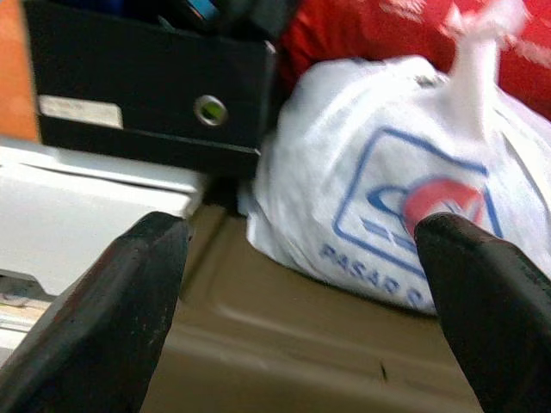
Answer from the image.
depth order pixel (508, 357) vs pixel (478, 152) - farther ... pixel (478, 152)
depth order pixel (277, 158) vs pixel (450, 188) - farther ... pixel (277, 158)
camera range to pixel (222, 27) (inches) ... 10.7
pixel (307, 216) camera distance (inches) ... 11.7
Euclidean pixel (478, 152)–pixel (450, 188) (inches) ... 1.3
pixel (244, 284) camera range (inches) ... 11.7
